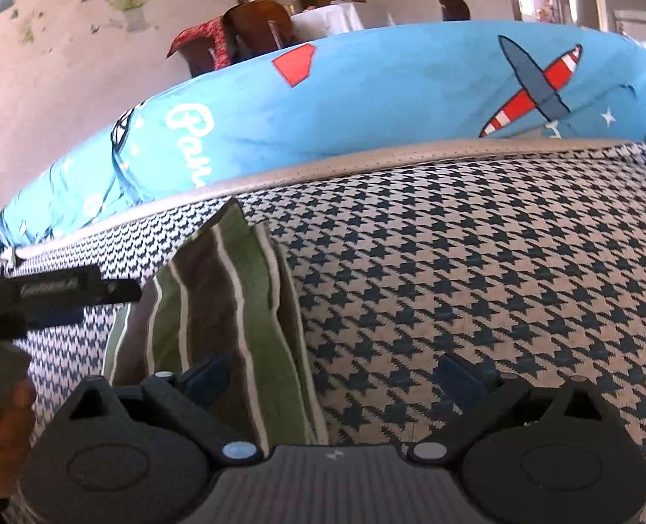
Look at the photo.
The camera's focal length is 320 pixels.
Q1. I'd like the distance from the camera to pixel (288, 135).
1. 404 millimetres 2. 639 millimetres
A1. 1

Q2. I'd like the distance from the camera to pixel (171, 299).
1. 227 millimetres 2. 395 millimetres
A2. 1

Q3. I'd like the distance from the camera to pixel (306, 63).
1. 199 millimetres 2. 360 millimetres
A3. 2

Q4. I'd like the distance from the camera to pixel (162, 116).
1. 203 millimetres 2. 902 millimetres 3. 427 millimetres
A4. 3

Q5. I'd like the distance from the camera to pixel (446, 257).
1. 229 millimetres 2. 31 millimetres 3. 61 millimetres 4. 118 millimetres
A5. 1

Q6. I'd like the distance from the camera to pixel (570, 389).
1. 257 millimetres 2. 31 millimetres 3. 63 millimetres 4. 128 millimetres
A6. 3

